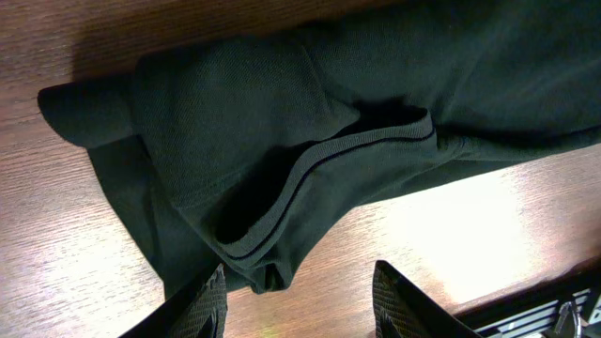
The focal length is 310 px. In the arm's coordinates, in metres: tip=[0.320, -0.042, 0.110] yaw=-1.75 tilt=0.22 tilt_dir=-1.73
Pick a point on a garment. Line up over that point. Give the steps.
Garment: at (257, 132)
Where the gripper would land: (268, 168)
Error right in the picture: about -0.005 m
Error up in the picture: about 0.021 m
Picture right, in the arm's axes = (cos(yaw), sin(yaw)) = (cos(-1.75), sin(-1.75)) = (-0.178, -0.984)
Picture up, in the arm's axes = (-sin(yaw), cos(yaw)) = (0.984, -0.178)
Move = error right * picture right + error up * picture up = -0.005 * (-0.178, -0.984) + 0.021 * (0.984, -0.178) = (0.022, 0.001) m
Goal = tip + move = (0.320, -0.042) + (0.022, 0.001) = (0.342, -0.041) m
Length of the move = sqrt(0.022^2 + 0.001^2) = 0.022 m
Lined up to begin with (within 0.02 m)? 0.022 >= 0.02, so no
